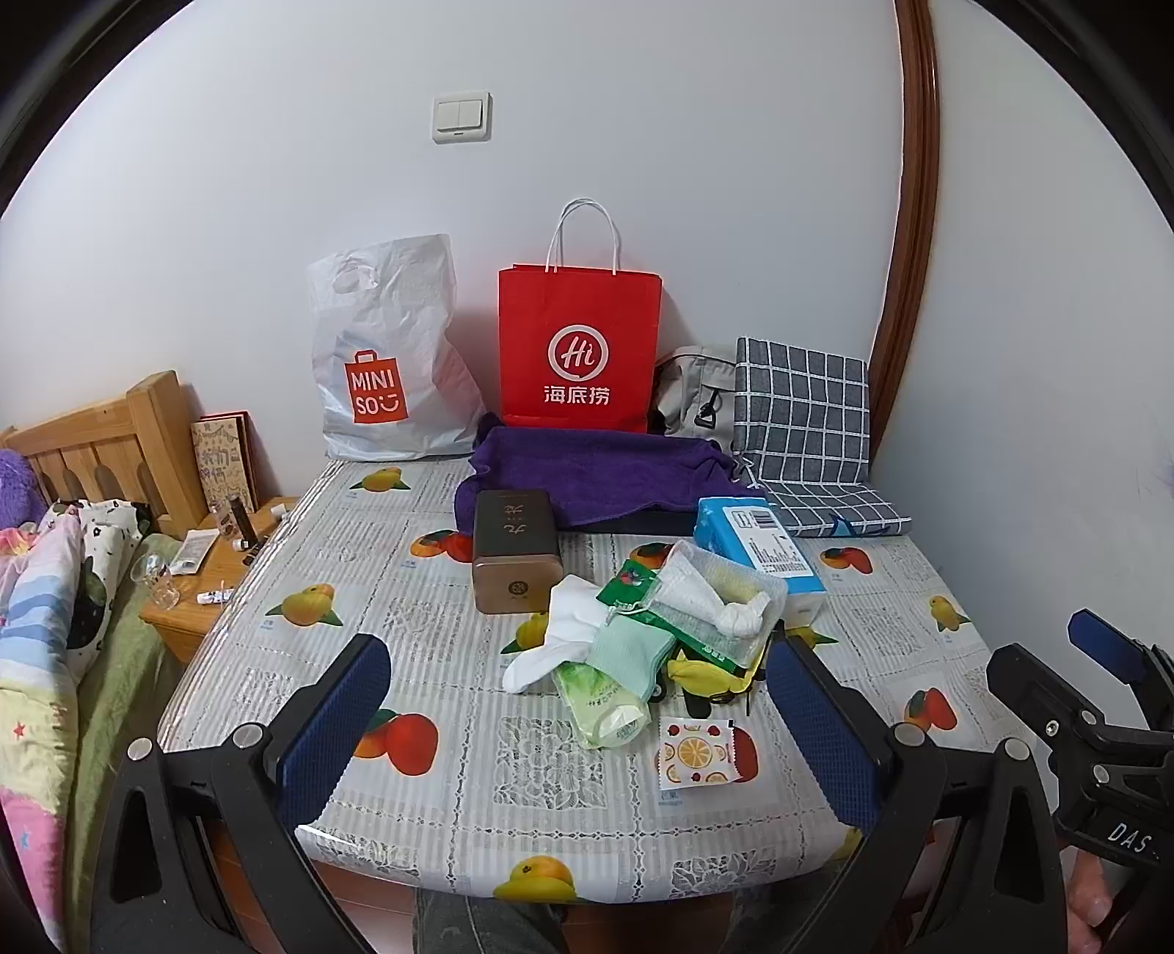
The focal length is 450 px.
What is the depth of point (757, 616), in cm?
32.3
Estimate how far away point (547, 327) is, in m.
0.597
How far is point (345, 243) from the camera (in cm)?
57.5
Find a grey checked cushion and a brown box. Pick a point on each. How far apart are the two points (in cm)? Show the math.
Grey checked cushion: pixel (800, 405), depth ≈ 61.6 cm
Brown box: pixel (515, 538), depth ≈ 41.2 cm
Offset in the image plane ≈ 43.8 cm
Depth offset = 61.6 − 41.2 = 20.4 cm
Distance = √(offset in the image plane² + depth offset²) = √(43.8² + 20.4²) = 48.3 cm
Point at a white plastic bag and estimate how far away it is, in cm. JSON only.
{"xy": [397, 389], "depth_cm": 54.7}
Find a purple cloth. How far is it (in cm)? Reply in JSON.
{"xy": [596, 475], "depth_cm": 63.1}
